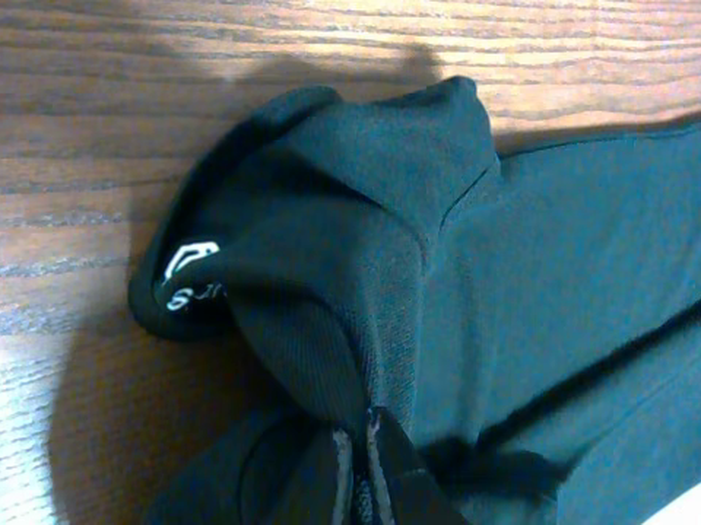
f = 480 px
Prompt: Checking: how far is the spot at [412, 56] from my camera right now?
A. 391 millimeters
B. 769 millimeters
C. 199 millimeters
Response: C

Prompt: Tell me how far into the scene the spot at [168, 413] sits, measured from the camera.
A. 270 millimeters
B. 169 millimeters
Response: B

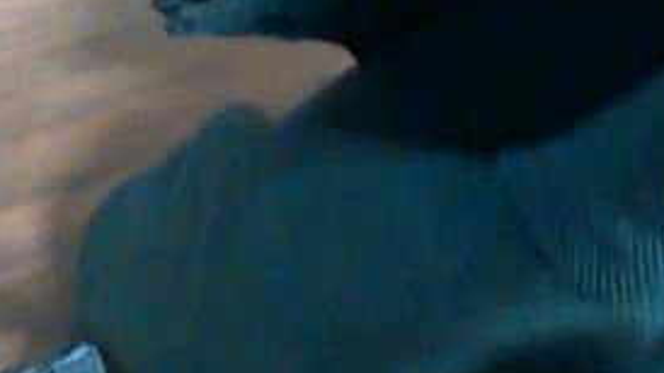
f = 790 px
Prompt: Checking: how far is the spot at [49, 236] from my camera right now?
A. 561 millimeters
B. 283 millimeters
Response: B

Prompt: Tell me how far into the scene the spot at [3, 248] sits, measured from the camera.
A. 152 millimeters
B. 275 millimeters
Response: B

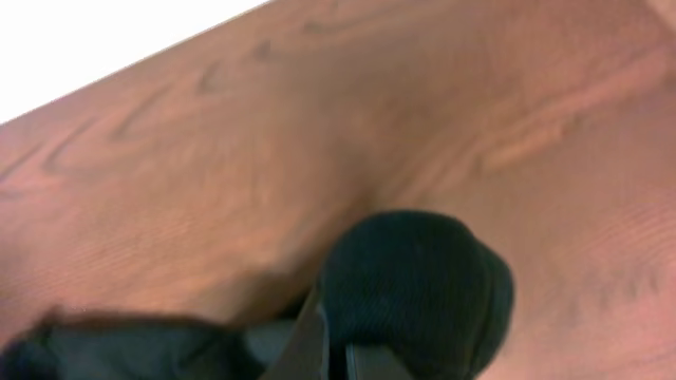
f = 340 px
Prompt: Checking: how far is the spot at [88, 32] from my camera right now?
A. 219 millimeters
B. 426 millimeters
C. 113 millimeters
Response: B

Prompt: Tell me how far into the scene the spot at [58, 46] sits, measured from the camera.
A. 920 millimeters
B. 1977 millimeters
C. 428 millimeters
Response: C

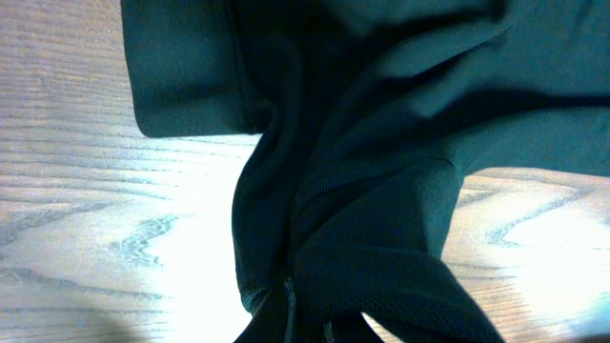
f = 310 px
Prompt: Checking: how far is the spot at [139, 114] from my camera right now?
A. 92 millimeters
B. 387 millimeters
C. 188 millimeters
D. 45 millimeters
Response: C

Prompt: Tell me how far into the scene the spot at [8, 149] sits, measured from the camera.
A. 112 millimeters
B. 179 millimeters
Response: B

